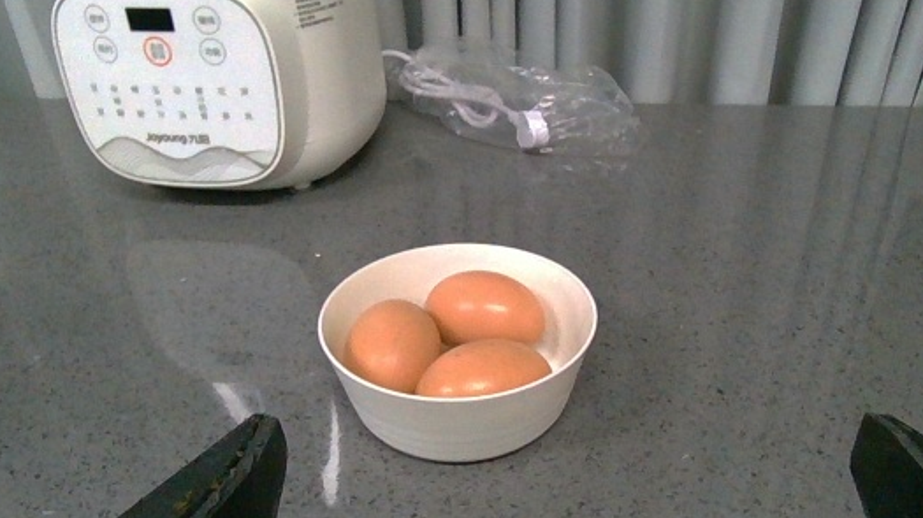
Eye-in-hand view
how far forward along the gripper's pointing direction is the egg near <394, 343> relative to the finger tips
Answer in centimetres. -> 16.6 centimetres.
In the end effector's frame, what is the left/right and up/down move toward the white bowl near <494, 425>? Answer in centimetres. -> Left: 1.0 centimetres, down: 11.5 centimetres.
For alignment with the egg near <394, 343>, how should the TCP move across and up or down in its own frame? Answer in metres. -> Left: 0.052 metres, down: 0.102 metres.
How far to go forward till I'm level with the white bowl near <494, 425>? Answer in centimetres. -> 12.9 centimetres.
